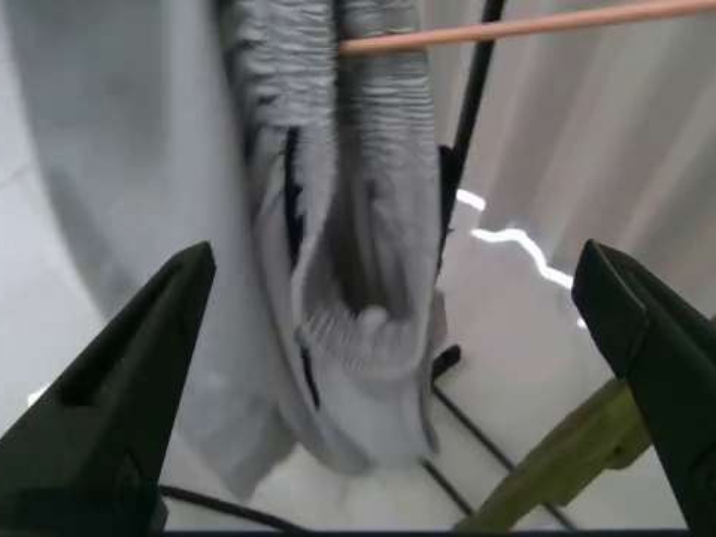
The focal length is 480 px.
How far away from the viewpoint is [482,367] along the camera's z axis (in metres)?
1.270

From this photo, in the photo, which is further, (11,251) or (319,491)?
(11,251)

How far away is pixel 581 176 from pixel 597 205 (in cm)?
8.5

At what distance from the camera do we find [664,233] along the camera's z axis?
43.98 inches

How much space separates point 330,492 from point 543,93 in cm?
107.6

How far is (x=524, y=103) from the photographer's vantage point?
122.7cm

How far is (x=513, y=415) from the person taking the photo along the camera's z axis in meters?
1.191

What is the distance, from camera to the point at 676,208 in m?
1.072

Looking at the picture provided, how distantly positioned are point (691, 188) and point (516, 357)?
0.570m

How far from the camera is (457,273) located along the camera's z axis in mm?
1466

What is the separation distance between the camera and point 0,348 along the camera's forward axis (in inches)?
48.87

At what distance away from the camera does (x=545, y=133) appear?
1257mm

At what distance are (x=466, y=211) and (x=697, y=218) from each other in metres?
0.678

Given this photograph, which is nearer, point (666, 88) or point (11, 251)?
point (666, 88)

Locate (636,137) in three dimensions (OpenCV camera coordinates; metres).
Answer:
(0.630, -0.296, 1.079)

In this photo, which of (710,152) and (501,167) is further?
(501,167)

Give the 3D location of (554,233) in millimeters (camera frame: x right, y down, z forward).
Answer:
(573, -103, 1402)

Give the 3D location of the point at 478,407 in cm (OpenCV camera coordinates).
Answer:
(30.0, 34.8, 120.1)

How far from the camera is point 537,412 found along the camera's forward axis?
119.6 cm

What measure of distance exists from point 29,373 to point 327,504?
2.688ft

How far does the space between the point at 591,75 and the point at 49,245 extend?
1575 mm
